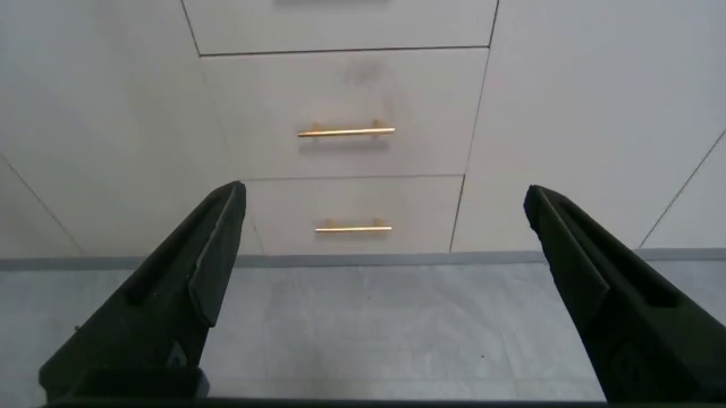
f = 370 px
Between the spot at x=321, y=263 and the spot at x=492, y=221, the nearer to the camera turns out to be the spot at x=492, y=221.
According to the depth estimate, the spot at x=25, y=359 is seventy-five centimetres from the camera.
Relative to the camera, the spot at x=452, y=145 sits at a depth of sixty-three centimetres.
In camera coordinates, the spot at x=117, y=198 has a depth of seventy-one centimetres.
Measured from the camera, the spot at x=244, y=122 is fifty-nine centimetres away.
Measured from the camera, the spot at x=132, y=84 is fifty-four centimetres away.
